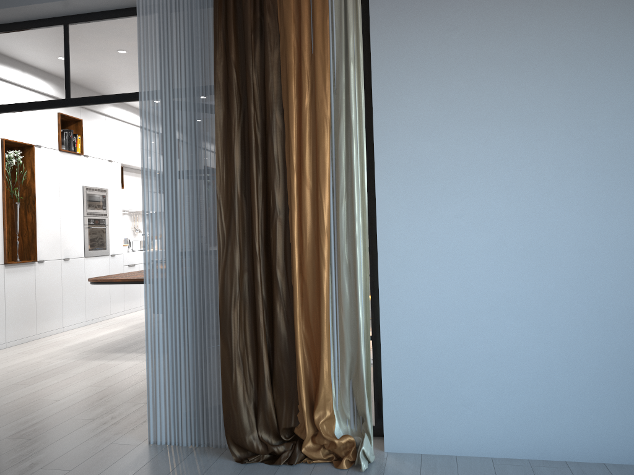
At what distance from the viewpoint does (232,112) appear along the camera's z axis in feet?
9.89

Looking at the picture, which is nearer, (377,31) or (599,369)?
(599,369)

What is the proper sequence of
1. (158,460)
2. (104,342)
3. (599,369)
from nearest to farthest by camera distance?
1. (599,369)
2. (158,460)
3. (104,342)

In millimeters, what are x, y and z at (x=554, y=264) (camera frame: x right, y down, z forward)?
(1218, 212, 2816)

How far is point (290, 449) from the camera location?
2904 millimetres

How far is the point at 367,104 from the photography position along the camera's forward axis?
3.23m

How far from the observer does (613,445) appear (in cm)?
275

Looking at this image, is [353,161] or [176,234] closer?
[353,161]

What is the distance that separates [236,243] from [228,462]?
1162 mm

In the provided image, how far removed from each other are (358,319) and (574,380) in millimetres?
1135

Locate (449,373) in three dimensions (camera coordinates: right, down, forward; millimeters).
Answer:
(703, 799, 2919)

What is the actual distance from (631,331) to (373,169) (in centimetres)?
159

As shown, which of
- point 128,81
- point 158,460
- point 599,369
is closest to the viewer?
point 599,369

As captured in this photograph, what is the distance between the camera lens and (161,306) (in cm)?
322

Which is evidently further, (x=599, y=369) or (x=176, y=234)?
(x=176, y=234)

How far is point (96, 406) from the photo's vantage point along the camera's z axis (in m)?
3.96

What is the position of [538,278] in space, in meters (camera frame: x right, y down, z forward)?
(1.14, 0.28, 2.83)

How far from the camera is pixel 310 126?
300 cm

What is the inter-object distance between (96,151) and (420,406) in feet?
21.9

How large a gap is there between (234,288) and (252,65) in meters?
1.22

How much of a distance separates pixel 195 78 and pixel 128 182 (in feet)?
21.5

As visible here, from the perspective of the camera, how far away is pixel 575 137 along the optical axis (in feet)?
9.18

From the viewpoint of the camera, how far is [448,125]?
115 inches
